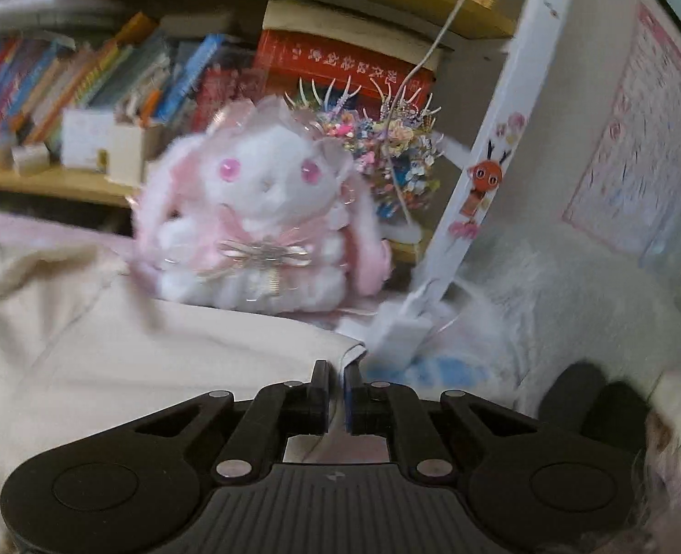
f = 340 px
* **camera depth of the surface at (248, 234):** 25.1 cm
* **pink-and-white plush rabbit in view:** yes
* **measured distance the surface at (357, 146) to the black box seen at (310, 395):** not in the image
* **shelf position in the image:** (55, 182)
